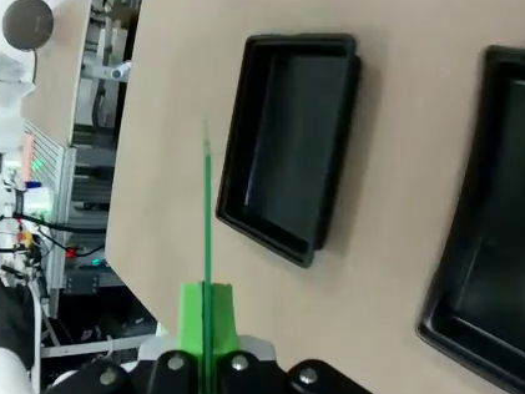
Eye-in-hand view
Compute the depth of the tray at 298,80 in camera coordinates. Use centimetres. No need to be exact. Number only. Answer: 40
How long is the tray at 298,80 physically? Use centimetres. No need to be exact. Number only. Answer: 19
